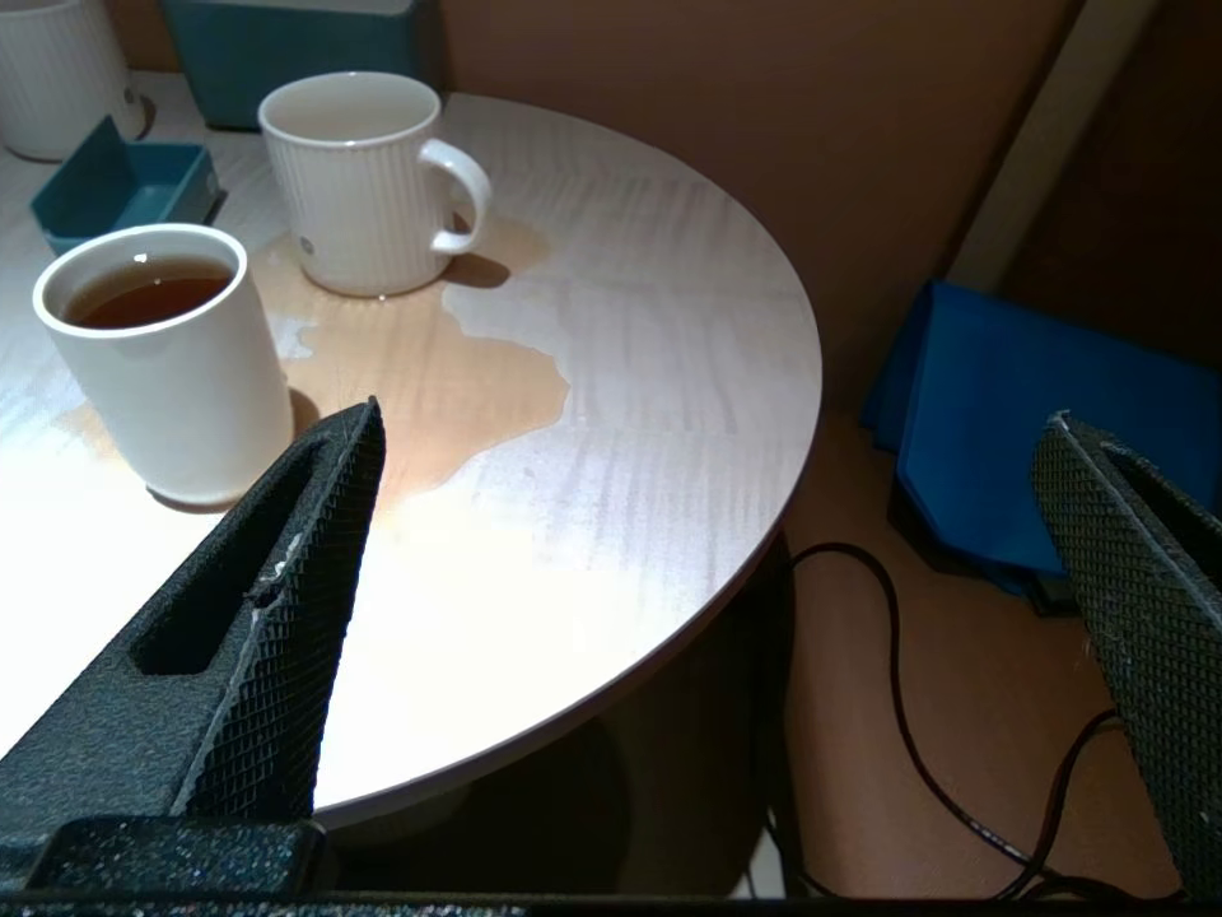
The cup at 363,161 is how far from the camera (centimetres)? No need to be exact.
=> 41 centimetres
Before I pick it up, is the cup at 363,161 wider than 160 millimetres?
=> no
